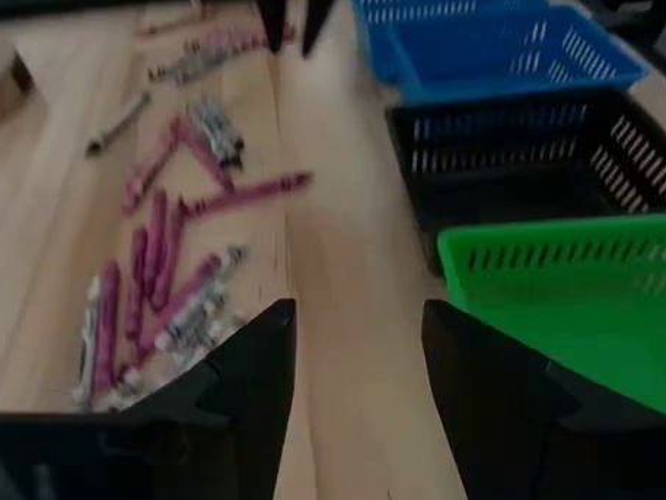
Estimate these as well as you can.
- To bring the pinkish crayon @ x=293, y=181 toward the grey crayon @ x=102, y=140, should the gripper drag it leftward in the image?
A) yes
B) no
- A
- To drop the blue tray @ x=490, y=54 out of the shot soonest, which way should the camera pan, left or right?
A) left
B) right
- A
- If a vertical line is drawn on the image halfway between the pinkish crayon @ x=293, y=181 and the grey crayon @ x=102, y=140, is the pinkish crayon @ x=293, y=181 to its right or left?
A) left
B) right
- B
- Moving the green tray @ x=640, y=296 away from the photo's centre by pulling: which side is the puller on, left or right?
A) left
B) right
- B
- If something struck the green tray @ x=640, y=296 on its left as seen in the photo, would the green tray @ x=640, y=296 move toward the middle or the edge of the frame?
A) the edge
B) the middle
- A
